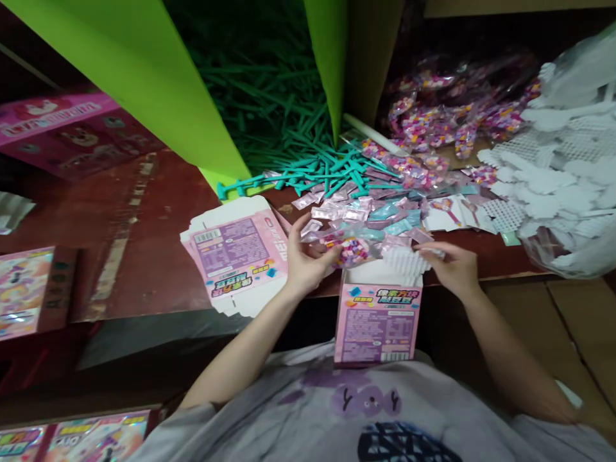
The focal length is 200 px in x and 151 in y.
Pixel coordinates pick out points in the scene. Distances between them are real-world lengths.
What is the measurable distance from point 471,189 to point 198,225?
1.954 feet

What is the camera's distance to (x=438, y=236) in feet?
1.252

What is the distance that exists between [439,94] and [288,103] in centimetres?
34.3

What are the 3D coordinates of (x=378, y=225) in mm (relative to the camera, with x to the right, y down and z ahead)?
(141, -13, 387)

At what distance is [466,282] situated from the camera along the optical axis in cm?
25.1

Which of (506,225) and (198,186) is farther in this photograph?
(198,186)

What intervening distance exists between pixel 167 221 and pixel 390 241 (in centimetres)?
46.4

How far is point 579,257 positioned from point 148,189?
0.899m

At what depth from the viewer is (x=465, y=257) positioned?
25.6cm

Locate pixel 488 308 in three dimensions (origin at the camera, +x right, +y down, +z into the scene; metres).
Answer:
(0.252, 0.145, 0.247)

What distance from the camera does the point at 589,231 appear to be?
11.72 inches

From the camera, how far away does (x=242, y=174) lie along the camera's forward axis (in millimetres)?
465

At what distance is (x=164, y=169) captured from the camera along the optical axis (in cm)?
54.9

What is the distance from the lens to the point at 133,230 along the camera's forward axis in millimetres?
488

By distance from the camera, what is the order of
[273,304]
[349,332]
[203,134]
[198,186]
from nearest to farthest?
[273,304]
[349,332]
[203,134]
[198,186]

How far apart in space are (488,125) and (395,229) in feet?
1.337

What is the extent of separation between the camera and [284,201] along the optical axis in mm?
464

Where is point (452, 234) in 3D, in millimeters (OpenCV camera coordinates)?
(302, 11, 379)

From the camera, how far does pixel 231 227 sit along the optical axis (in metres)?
0.433

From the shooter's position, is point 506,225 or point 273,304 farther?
point 506,225

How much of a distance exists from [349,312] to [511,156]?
0.538 m

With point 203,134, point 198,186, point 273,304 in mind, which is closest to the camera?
point 273,304
